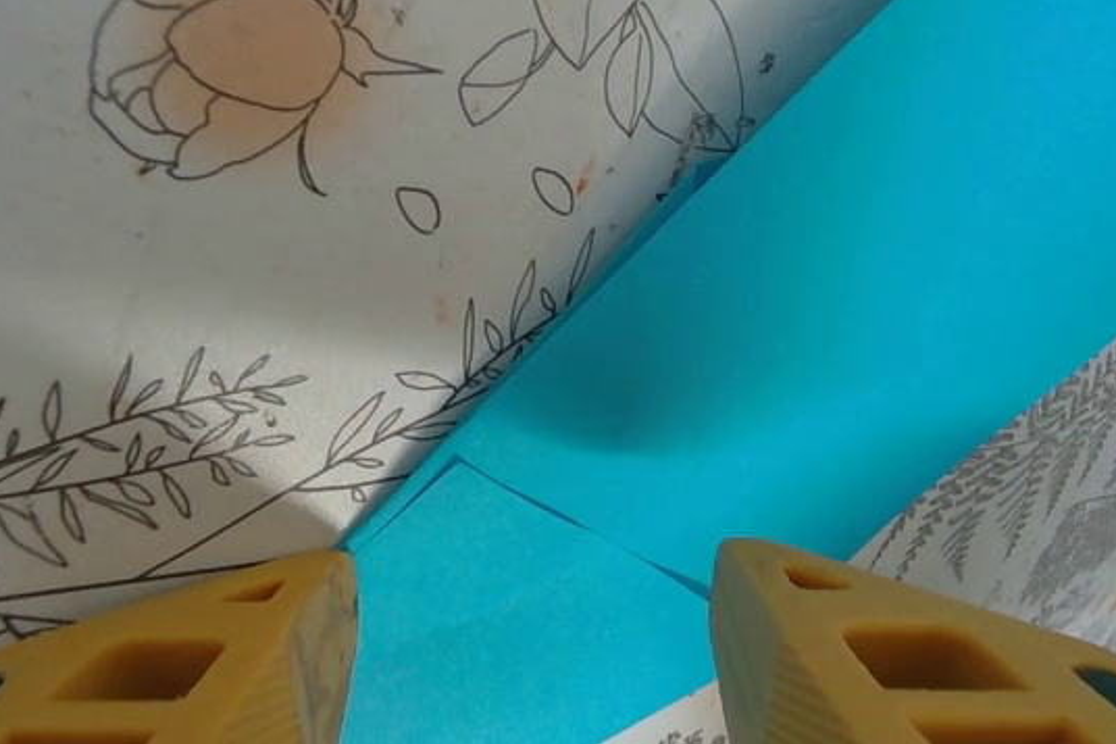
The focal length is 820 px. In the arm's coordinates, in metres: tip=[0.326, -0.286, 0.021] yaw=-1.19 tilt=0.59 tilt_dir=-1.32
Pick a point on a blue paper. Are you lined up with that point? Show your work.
Blue paper: at (519, 640)
Going straight down, the gripper lands at: (492, 538)
Offset right in the picture ≈ 0.003 m
Offset up in the picture ≈ -0.022 m
Picture right, in the arm's axes = (cos(yaw), sin(yaw)) = (cos(-1.19), sin(-1.19)) = (0.372, -0.928)
Picture up, in the arm's axes = (-sin(yaw), cos(yaw)) = (0.928, 0.372)
Move = offset right × picture right + offset up × picture up = 0.003 × (0.372, -0.928) + (-0.022) × (0.928, 0.372) = (-0.019, -0.011) m
Target = tip + move = (0.326, -0.286) + (-0.019, -0.011) = (0.307, -0.297) m
Distance to move = √((-0.019)² + (-0.011)²) = 0.022 m
Lined up (within 0.02 m)? 0.022 ≥ 0.02, so no
